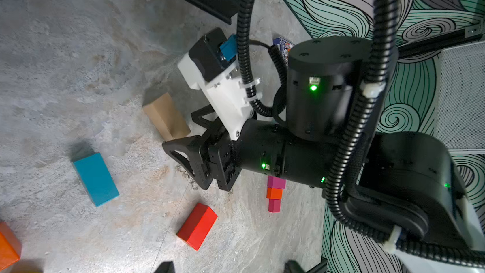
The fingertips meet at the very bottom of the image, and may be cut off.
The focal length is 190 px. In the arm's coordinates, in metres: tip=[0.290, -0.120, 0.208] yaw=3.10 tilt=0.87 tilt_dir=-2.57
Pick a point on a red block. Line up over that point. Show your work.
Red block: pixel (195, 228)
Going straight down, the gripper lands at: (115, 202)
Error right in the image ≈ 0.100 m
Error up in the image ≈ -0.049 m
Image right, in the arm's axes = (cos(yaw), sin(yaw)) = (cos(3.10), sin(3.10)) = (-0.999, 0.042)
Image up, in the arm's axes = (-sin(yaw), cos(yaw)) = (-0.042, -0.999)
Move = error right × image right + error up × image up = 0.100 × (-0.999, 0.042) + (-0.049) × (-0.042, -0.999) = (-0.098, 0.053) m
Goal = tip + move = (0.290, -0.120) + (-0.098, 0.053) = (0.192, -0.067) m
Length of the move = √((-0.098)² + 0.053²) = 0.111 m
Lined up already (within 0.02 m)? 0.111 ≥ 0.02, so no
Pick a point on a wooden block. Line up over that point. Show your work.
Wooden block: pixel (161, 110)
Going straight down, the gripper lands at: (115, 202)
Error right in the image ≈ 0.045 m
Error up in the image ≈ 0.107 m
Image right, in the arm's axes = (cos(yaw), sin(yaw)) = (cos(3.10), sin(3.10)) = (-0.999, 0.042)
Image up, in the arm's axes = (-sin(yaw), cos(yaw)) = (-0.042, -0.999)
Move = error right × image right + error up × image up = 0.045 × (-0.999, 0.042) + 0.107 × (-0.042, -0.999) = (-0.049, -0.105) m
Goal = tip + move = (0.290, -0.120) + (-0.049, -0.105) = (0.241, -0.225) m
Length of the move = √((-0.049)² + (-0.105)²) = 0.116 m
Lined up already (within 0.02 m)? 0.116 ≥ 0.02, so no
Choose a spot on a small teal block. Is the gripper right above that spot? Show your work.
Small teal block: pixel (91, 168)
Going straight down, the gripper lands at: (115, 202)
Error right in the image ≈ -0.028 m
Error up in the image ≈ 0.042 m
Image right, in the arm's axes = (cos(yaw), sin(yaw)) = (cos(3.10), sin(3.10)) = (-0.999, 0.042)
Image up, in the arm's axes = (-sin(yaw), cos(yaw)) = (-0.042, -0.999)
Move = error right × image right + error up × image up = -0.028 × (-0.999, 0.042) + 0.042 × (-0.042, -0.999) = (0.026, -0.043) m
Goal = tip + move = (0.290, -0.120) + (0.026, -0.043) = (0.316, -0.163) m
Length of the move = √(0.026² + (-0.043)²) = 0.050 m
Lined up (within 0.02 m)? 0.050 ≥ 0.02, so no
